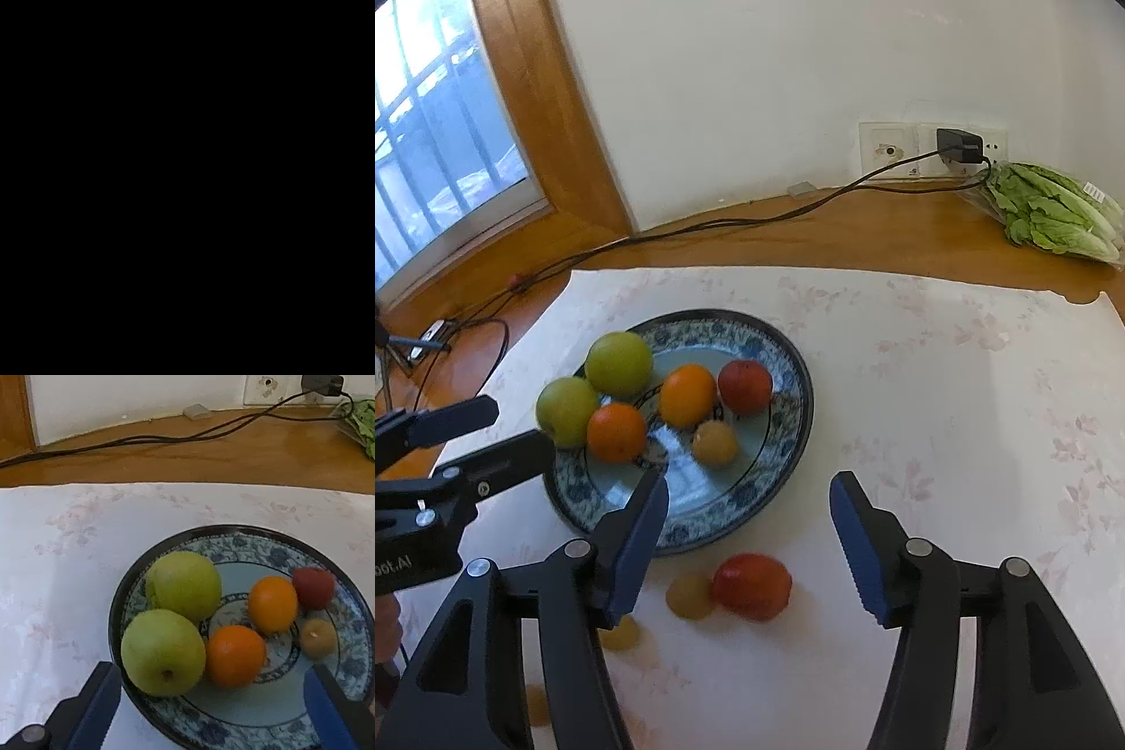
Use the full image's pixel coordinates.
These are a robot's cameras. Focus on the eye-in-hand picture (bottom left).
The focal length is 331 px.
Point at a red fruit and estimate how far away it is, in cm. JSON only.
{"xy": [313, 588], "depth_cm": 21.1}
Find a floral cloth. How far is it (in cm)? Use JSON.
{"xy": [21, 602], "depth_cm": 20.3}
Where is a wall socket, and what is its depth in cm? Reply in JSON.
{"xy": [267, 383], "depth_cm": 47.0}
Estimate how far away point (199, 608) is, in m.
0.186
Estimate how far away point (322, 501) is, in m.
0.330
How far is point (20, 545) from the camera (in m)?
0.238
